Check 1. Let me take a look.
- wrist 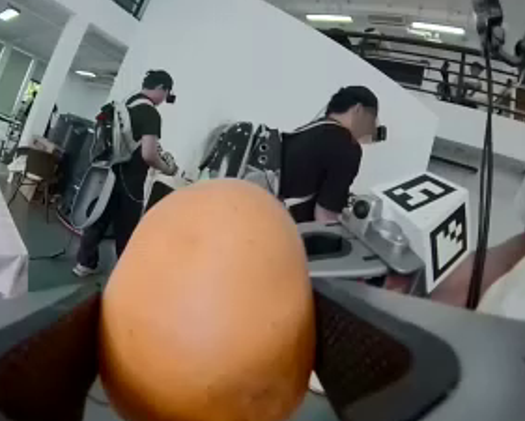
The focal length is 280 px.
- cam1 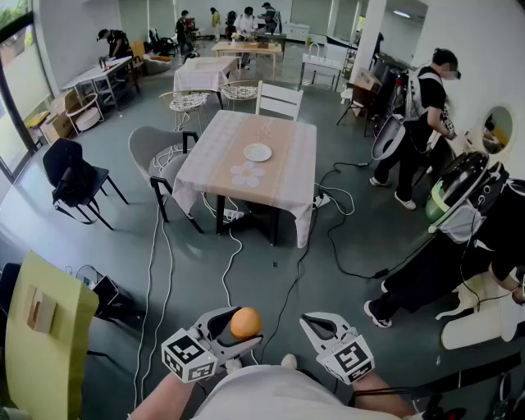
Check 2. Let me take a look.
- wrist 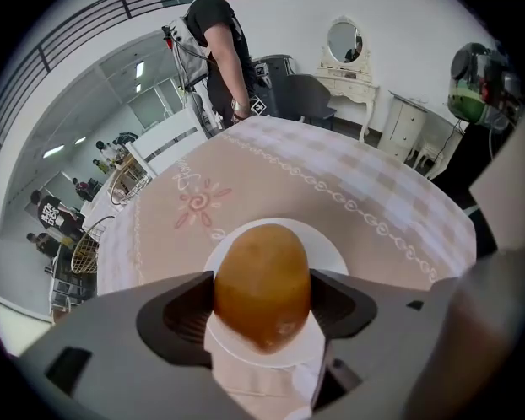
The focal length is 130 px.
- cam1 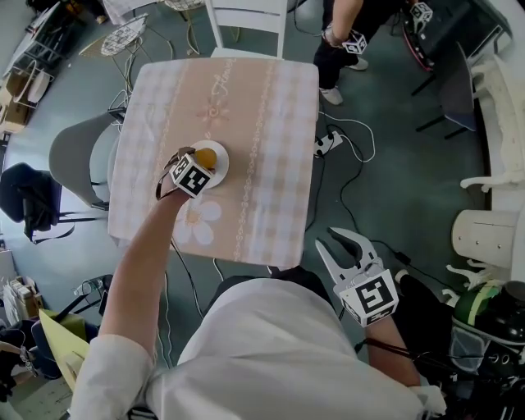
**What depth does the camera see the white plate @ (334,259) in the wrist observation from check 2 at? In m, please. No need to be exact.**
That's 0.1 m.

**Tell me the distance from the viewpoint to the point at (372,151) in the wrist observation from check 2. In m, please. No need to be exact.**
It's 0.2 m away.

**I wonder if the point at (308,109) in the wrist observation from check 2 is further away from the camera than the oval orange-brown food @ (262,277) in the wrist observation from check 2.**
yes

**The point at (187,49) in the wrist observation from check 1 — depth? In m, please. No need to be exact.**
About 2.9 m from the camera.

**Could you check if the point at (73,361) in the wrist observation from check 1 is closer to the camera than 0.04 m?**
no

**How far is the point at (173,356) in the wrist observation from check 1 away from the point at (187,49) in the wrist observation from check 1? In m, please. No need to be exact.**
3.5 m or so.

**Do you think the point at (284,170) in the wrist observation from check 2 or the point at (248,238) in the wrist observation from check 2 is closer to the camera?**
The point at (248,238) in the wrist observation from check 2 is nearer the lens.

